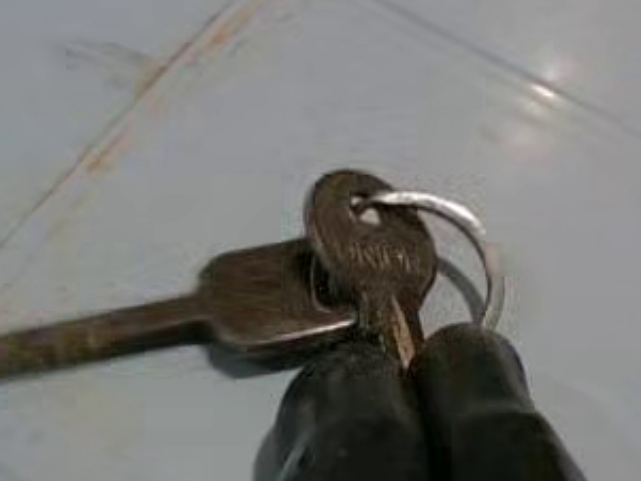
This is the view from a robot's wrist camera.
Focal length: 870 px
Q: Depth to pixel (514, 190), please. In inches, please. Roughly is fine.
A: 5
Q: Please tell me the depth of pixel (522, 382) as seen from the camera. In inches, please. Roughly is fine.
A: 4
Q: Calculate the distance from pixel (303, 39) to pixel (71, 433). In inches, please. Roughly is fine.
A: 3
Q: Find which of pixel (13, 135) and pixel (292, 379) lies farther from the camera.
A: pixel (13, 135)
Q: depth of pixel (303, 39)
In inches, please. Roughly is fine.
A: 6
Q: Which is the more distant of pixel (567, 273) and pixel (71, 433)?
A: pixel (567, 273)
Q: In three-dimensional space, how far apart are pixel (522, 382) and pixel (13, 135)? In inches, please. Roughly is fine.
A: 3
